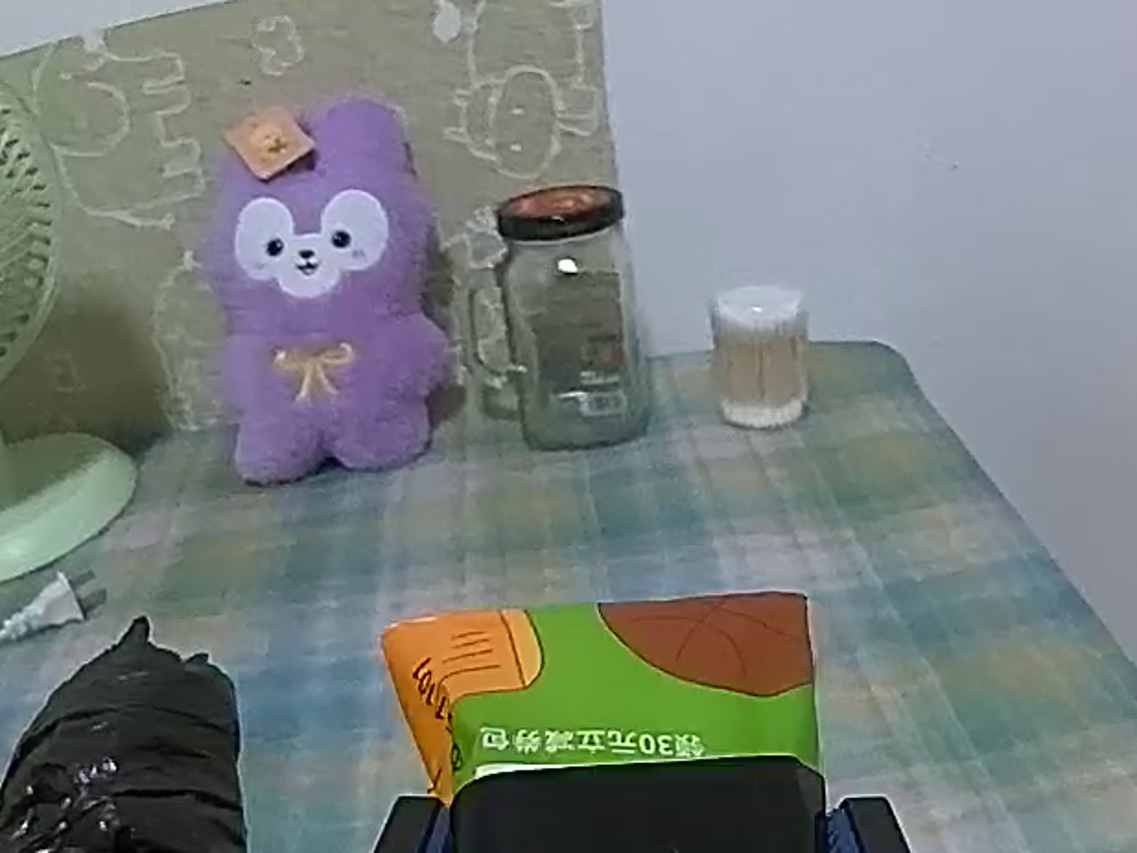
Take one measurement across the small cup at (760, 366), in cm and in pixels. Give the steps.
True span ≈ 8.1 cm
Edge pixels: (760, 286), (760, 428)
Span in the image = 428 − 286 = 142 px
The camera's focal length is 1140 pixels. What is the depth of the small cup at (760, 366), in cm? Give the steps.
Depth = focal length × true span ÷ span in the image = 1140 × 8.1 ÷ 142 = 65.0 cm
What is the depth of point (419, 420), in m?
0.651
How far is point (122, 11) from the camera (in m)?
0.587
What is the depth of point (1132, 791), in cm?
37.4
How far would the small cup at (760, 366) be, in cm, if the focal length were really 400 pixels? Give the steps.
Depth = focal length × true span ÷ span in the image = 400 × 8.1 ÷ 142 = 22.8 cm
